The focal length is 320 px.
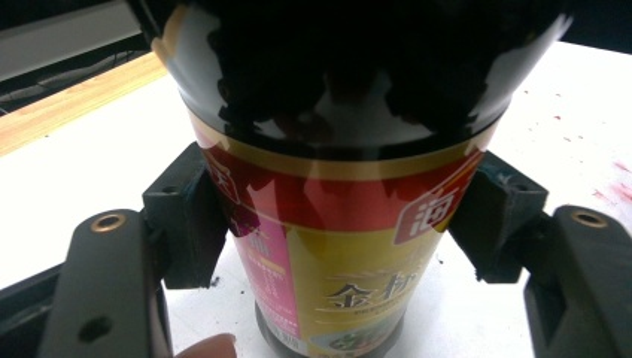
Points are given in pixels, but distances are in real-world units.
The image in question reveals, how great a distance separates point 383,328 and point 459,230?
0.041m

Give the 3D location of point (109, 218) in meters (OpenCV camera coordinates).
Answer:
(-0.047, 0.009, 0.072)

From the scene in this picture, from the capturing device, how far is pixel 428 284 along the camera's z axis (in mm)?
167

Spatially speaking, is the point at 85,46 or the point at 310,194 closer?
the point at 310,194

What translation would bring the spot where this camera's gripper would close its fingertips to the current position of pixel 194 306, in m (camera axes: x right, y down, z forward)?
(-0.065, 0.068, 0.052)

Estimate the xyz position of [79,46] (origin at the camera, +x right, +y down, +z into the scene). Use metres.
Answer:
(-0.986, -0.552, 1.337)

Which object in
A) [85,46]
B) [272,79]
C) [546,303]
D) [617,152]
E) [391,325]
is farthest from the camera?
[85,46]

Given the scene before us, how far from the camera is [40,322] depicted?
0.061 m

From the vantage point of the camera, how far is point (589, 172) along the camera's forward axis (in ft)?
0.719

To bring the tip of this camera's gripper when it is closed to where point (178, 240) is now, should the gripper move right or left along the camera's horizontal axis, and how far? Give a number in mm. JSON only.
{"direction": "left", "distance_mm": 37}

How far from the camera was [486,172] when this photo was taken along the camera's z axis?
3.25 inches

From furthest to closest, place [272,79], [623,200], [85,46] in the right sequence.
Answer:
[85,46]
[623,200]
[272,79]

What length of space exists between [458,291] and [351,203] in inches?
5.15

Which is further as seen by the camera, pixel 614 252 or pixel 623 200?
pixel 623 200

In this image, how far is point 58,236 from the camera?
19.0cm

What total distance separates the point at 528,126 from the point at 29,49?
165.1 cm

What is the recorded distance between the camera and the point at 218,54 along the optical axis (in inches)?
1.88

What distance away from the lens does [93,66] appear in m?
1.744

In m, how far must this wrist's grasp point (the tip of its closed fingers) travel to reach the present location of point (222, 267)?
0.101

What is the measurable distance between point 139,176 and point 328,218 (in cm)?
20.1

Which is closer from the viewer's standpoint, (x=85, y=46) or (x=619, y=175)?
(x=619, y=175)

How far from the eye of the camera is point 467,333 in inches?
5.90

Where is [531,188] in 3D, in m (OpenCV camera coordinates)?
(0.050, 0.002, 0.075)

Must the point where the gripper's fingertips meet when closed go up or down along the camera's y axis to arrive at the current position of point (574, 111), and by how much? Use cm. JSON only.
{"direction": "up", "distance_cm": 5.2}

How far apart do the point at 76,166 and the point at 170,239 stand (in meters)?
0.209

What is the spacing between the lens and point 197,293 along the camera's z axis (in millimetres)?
165

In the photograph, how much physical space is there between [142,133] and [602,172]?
33.7 centimetres
